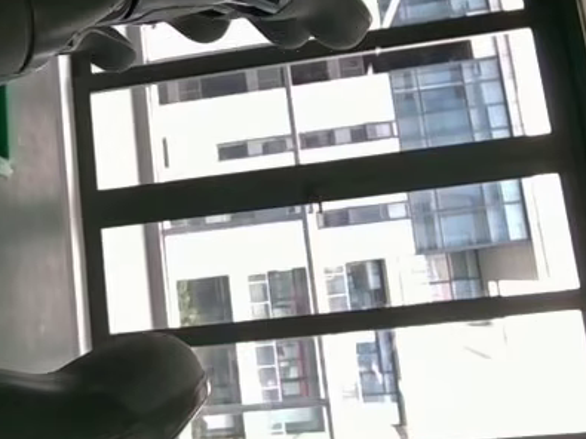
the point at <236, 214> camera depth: 7.3 feet.
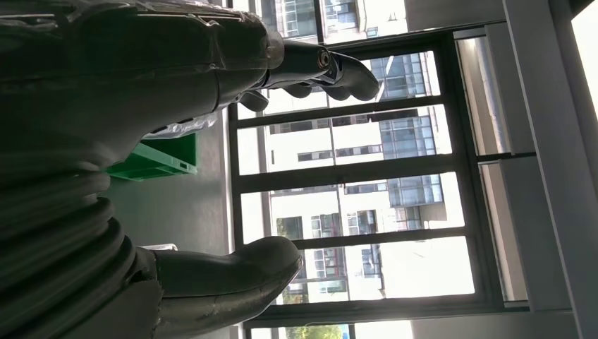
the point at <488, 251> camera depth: 6.1 feet.
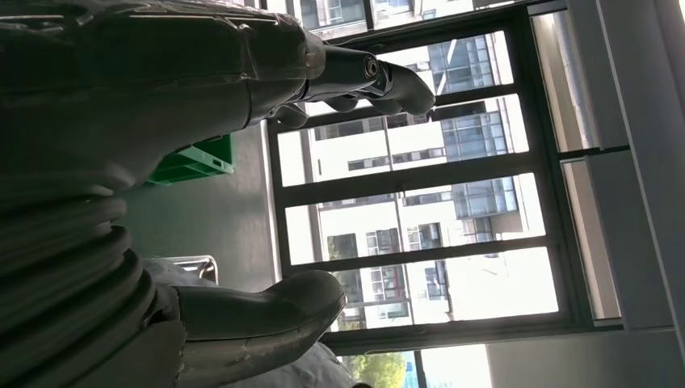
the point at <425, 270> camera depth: 6.9 feet.
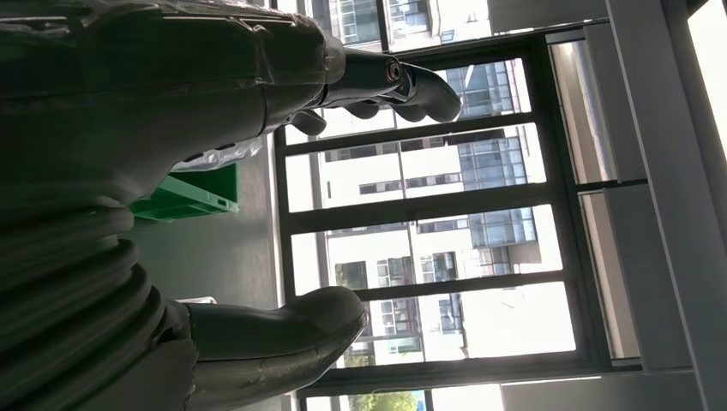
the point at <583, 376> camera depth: 6.0 feet.
